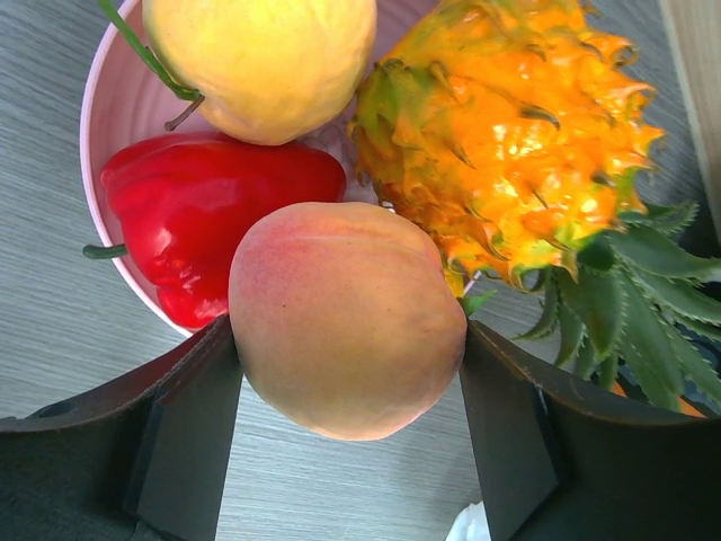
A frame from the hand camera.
Please tell me the depth of the glossy red lobed fruit at (214,220) as seen from the camera. I need it in cm. Answer: That's 14.7cm.
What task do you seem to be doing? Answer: Picking up or placing a peach
What distance separates the thin green stem at (153,61) from the camera in cm? Answer: It's roughly 13.9cm from the lens.
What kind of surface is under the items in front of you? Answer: A grey wood-grain surface
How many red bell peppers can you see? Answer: One
